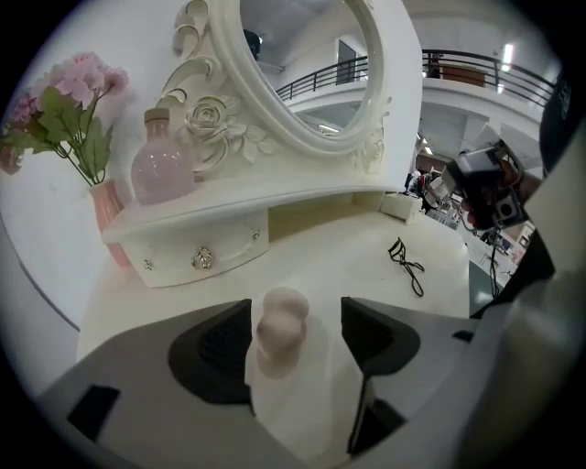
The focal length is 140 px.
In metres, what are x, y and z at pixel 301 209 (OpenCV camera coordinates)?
(0.016, -0.063, 0.352)

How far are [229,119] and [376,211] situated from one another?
0.468 m

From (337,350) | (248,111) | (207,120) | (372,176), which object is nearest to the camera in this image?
(337,350)

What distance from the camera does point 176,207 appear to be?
0.103 meters

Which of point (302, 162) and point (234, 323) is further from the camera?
point (302, 162)

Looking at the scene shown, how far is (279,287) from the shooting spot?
15.5cm

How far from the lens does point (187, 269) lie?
127mm

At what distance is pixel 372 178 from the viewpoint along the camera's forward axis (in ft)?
1.572

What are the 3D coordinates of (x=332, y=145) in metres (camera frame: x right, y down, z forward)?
(0.090, -0.216, 0.297)

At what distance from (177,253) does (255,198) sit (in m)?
0.098

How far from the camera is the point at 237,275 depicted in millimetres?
162

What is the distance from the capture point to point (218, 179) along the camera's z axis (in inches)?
8.20

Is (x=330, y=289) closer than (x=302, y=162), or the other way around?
(x=330, y=289)

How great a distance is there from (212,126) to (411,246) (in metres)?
0.437

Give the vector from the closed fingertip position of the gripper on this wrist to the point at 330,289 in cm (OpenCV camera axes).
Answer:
(3.3, 1.4, 4.7)

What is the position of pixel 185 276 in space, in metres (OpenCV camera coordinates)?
(-0.126, 0.048, 0.130)

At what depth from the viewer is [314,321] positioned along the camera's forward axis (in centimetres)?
12.2

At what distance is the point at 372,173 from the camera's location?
47.5 cm

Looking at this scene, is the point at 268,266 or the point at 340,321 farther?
the point at 268,266

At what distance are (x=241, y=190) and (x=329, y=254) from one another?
6.25 inches

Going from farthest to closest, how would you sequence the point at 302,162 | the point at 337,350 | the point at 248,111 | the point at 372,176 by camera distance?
the point at 372,176 > the point at 302,162 > the point at 248,111 > the point at 337,350

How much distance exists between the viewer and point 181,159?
15.0cm

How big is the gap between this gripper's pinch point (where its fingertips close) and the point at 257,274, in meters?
0.080

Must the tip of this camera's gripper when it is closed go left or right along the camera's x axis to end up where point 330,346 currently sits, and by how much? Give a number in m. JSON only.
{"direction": "right", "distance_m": 0.023}

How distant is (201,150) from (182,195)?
0.289ft

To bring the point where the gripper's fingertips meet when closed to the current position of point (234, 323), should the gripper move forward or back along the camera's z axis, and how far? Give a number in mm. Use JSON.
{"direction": "back", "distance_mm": 47}

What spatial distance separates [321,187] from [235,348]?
0.212m
